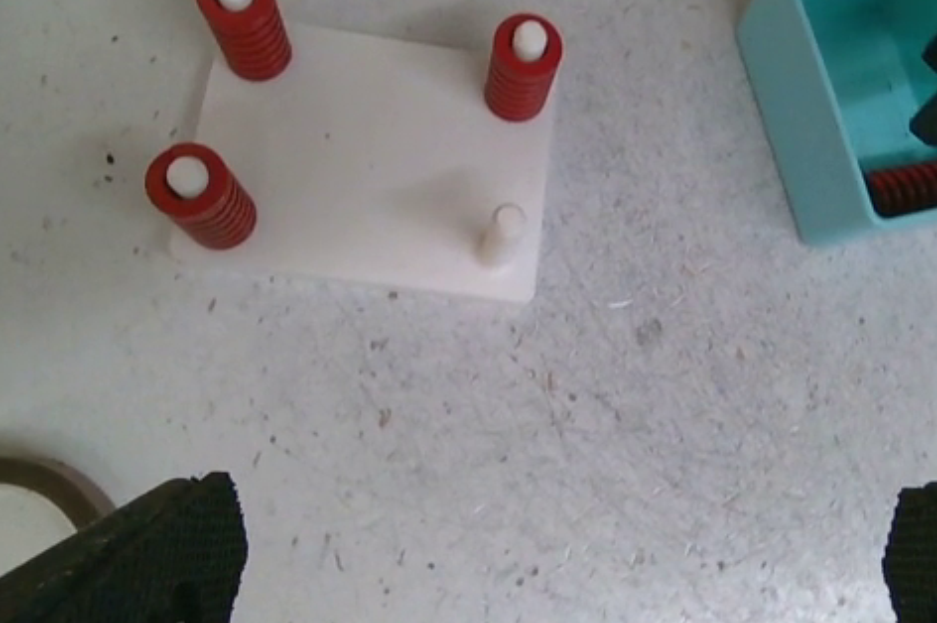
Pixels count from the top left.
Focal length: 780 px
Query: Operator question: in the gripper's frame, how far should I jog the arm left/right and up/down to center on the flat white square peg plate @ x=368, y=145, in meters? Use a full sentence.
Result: The in-plane displacement from the gripper axis to the flat white square peg plate @ x=368, y=145 amounts to 0.096m to the left and 0.038m down.
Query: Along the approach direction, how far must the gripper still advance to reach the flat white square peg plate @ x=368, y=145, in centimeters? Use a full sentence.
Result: For the fingertips to be even with the flat white square peg plate @ x=368, y=145, the arm must advance 27.1cm.
